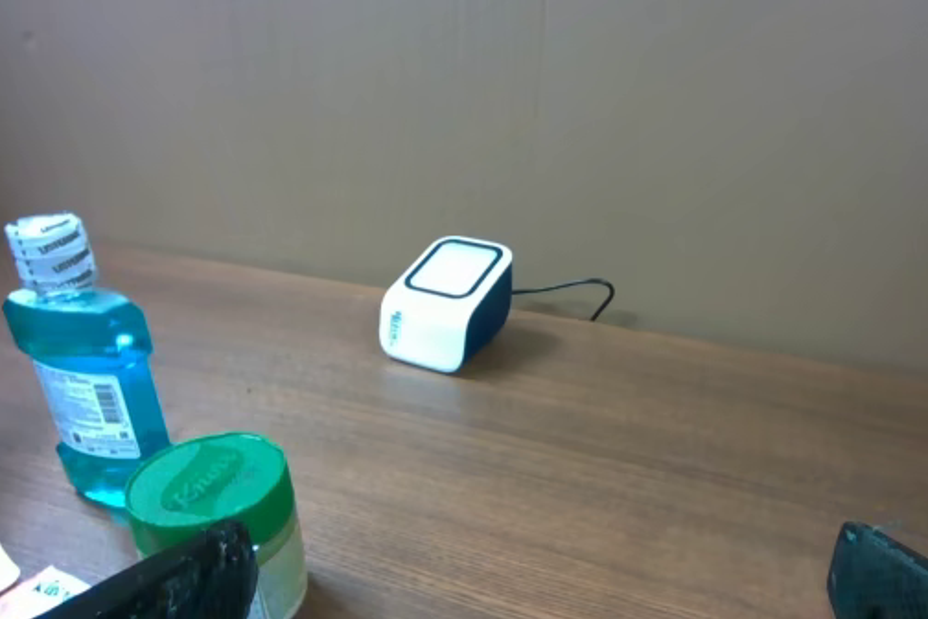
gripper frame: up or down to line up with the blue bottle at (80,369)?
down
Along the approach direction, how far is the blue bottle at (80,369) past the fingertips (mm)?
205 mm
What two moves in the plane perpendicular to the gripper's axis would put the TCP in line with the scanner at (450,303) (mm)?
left 84 mm, then down 124 mm
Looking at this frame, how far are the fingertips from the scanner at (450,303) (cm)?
43.9 cm
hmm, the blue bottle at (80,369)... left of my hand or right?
left
